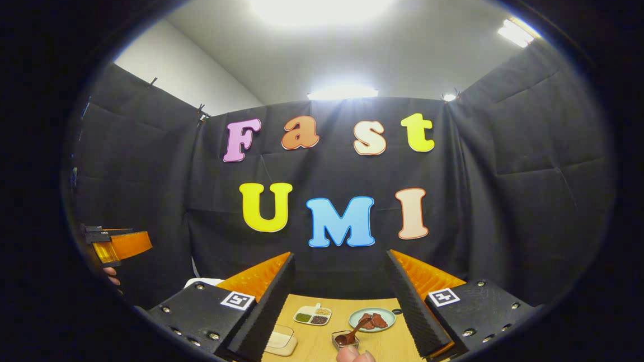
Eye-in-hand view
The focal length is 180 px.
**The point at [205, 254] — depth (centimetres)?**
94.5

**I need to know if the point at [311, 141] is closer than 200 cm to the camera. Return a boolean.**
true

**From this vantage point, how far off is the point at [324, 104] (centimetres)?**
101.2

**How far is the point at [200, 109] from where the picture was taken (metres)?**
1.090

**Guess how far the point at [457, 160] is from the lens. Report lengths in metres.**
0.772

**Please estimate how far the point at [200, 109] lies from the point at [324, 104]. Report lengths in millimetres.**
1007

